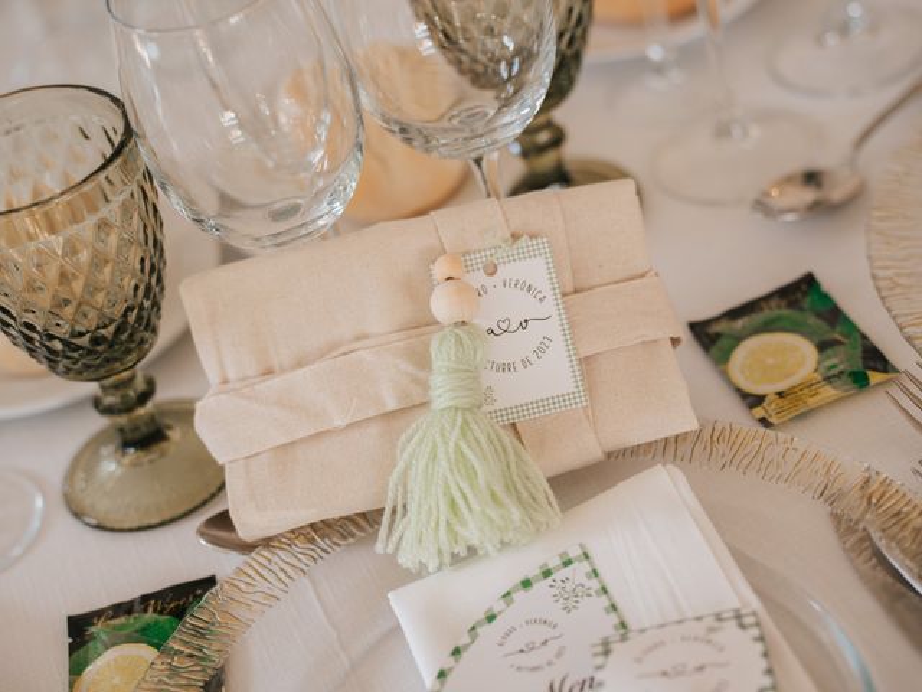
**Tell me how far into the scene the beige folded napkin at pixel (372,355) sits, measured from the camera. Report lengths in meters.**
0.710 m.

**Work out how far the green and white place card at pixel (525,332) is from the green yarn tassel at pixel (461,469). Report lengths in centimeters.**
7.4 cm.

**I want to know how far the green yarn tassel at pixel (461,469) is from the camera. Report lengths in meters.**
0.670 m.

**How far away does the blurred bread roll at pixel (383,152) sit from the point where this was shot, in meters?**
0.879 m.

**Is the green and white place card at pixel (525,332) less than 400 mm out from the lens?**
Nope.

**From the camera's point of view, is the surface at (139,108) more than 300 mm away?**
Yep.

